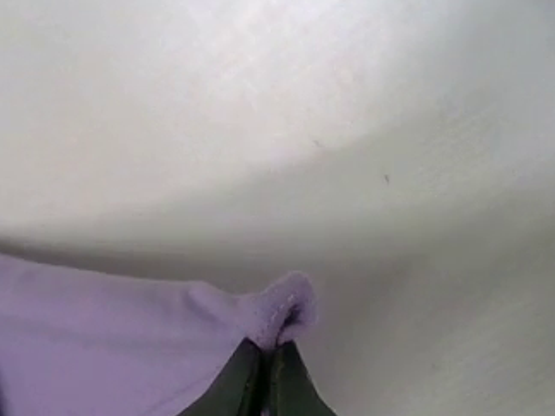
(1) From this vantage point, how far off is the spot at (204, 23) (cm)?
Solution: Roughly 27.3 cm.
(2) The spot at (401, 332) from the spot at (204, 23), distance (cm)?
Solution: My estimate is 14.8 cm.
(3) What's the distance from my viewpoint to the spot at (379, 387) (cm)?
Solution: It's 28.5 cm away.
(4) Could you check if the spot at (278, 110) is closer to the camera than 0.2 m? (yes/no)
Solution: No
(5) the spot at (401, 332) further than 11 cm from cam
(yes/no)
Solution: Yes
